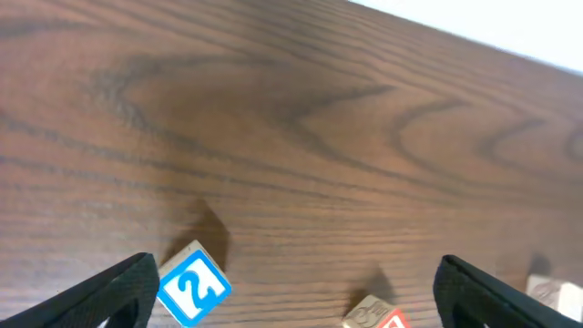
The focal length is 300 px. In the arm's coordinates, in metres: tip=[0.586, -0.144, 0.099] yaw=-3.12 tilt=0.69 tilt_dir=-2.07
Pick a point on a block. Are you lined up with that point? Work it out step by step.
Block: pixel (195, 286)
Where the gripper would land if lowered vertically: (230, 235)
Gap right in the picture ≈ -0.023 m
Gap up in the picture ≈ -0.022 m
Picture right, in the arm's axes = (cos(yaw), sin(yaw)) = (cos(-3.12), sin(-3.12)) = (-1.000, -0.022)
Picture up, in the arm's axes = (-sin(yaw), cos(yaw)) = (0.022, -1.000)
Move = gap right * picture right + gap up * picture up = -0.023 * (-1.000, -0.022) + (-0.022) * (0.022, -1.000) = (0.023, 0.023) m
Goal = tip + move = (0.586, -0.144) + (0.023, 0.023) = (0.609, -0.121) m
Length of the move = sqrt(0.023^2 + 0.023^2) = 0.033 m
Lined up (within 0.02 m)? 0.033 >= 0.02, so no
